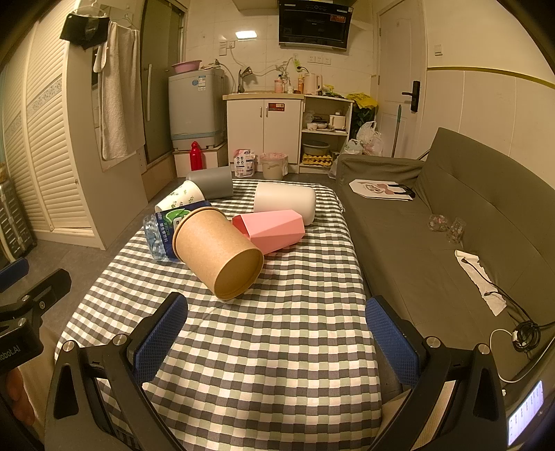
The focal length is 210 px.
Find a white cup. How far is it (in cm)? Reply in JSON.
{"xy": [187, 193], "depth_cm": 36.3}
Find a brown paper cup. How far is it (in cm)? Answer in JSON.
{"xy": [222, 257], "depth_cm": 21.0}
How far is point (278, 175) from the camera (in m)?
1.84
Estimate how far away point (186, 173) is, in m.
1.97
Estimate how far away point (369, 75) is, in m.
1.74
